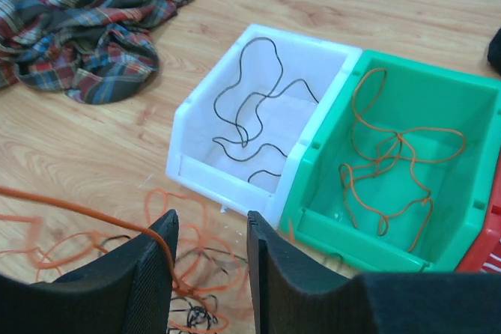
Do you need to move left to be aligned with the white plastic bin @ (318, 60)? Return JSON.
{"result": false}
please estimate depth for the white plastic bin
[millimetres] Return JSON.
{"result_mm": 317}
